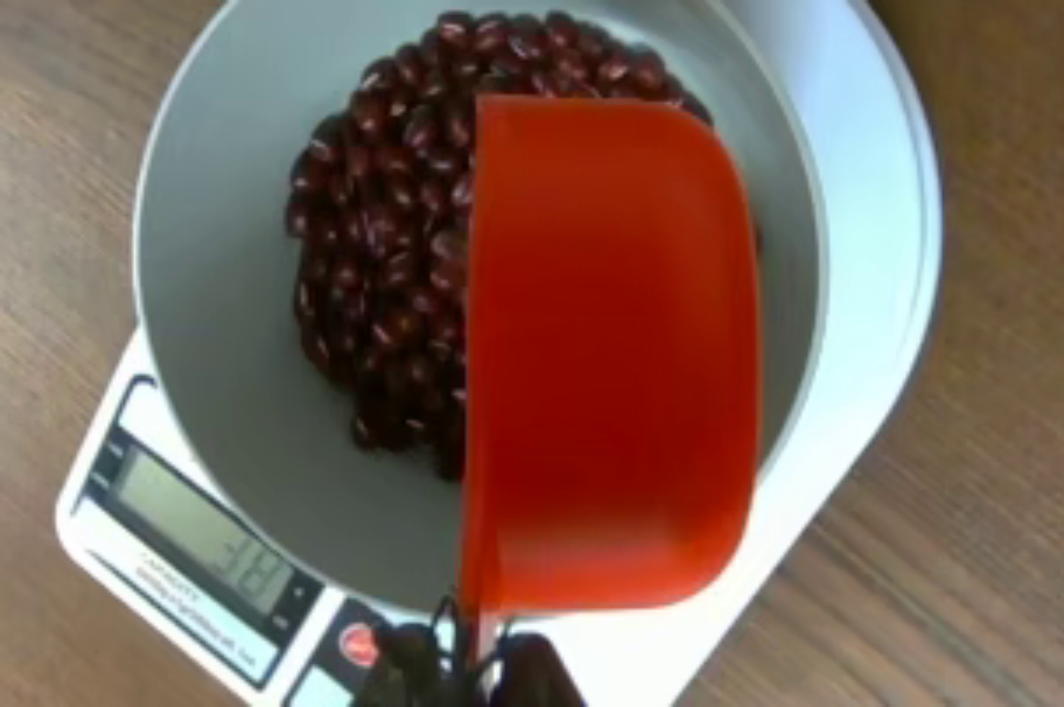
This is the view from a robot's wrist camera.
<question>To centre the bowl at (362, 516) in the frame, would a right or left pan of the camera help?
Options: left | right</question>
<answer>left</answer>
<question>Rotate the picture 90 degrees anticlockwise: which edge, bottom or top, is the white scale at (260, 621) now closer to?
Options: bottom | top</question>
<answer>bottom</answer>
